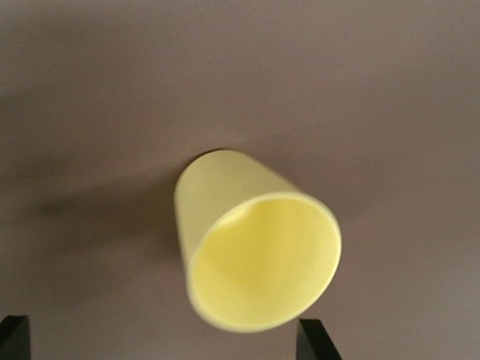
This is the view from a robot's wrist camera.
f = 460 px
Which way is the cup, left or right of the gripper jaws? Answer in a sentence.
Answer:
The lateral correction needed for the cup is to the right.
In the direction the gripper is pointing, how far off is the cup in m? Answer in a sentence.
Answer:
Projected onto the approach axis, the distance from the fingertips to the cup comes to 0.094 m.
